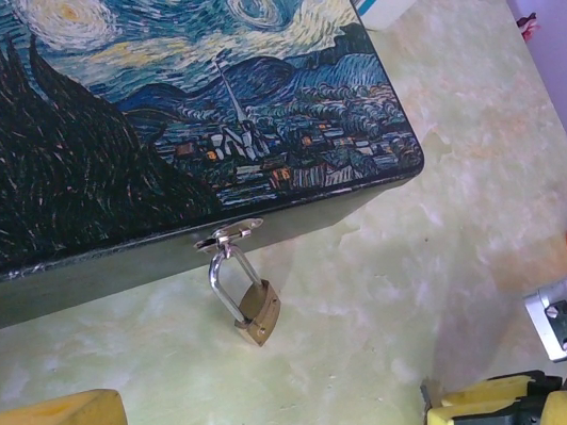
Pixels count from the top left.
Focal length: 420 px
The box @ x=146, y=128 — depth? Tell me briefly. Depth: 15.3 centimeters.
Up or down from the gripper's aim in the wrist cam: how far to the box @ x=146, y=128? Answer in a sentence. Go 3.9 centimeters up.
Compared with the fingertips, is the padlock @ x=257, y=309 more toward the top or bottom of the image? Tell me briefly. The padlock @ x=257, y=309 is nearer the top of the image than the fingertips.
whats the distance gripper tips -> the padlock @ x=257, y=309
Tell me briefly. Looks like 13.1 centimeters.
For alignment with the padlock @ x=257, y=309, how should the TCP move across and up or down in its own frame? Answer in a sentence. The gripper should go 4.0 centimeters to the left and 6.0 centimeters down.
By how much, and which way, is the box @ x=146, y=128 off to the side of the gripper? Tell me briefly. 6.9 centimeters to the left.
